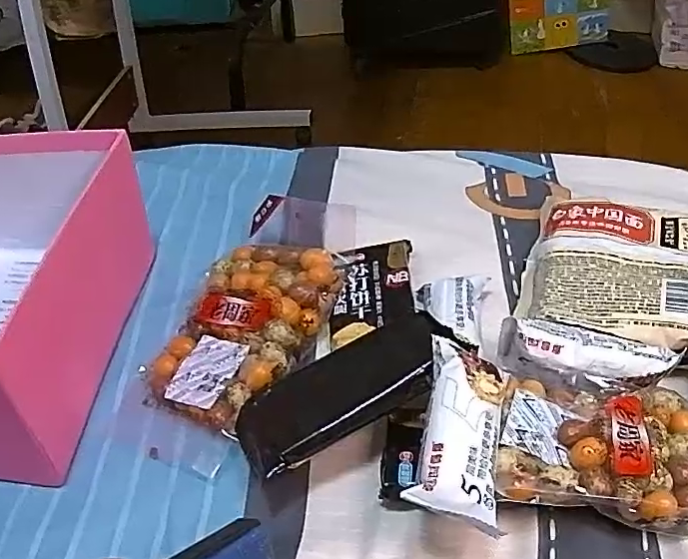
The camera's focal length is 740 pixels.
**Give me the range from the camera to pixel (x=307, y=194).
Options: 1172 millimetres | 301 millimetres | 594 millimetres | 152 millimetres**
594 millimetres

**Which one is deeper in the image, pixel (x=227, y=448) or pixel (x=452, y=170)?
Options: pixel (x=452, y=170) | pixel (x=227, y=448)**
pixel (x=452, y=170)

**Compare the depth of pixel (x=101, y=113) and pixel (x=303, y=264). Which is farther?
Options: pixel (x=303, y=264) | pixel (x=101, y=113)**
pixel (x=101, y=113)

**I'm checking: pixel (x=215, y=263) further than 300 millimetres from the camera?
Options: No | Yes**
Yes

